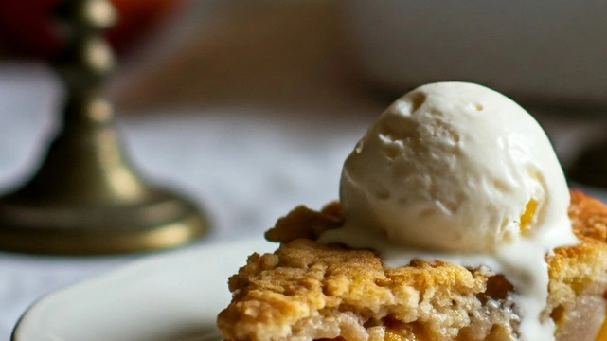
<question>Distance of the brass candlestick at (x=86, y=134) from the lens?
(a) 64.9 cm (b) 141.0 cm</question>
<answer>a</answer>
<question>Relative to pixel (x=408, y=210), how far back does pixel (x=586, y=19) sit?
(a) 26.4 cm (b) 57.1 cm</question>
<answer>a</answer>
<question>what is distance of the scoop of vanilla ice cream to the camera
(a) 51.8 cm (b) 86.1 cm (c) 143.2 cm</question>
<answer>a</answer>
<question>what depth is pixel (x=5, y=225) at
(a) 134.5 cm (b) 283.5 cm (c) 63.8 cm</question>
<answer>c</answer>
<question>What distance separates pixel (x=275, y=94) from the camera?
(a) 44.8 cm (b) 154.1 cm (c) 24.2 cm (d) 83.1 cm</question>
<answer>d</answer>
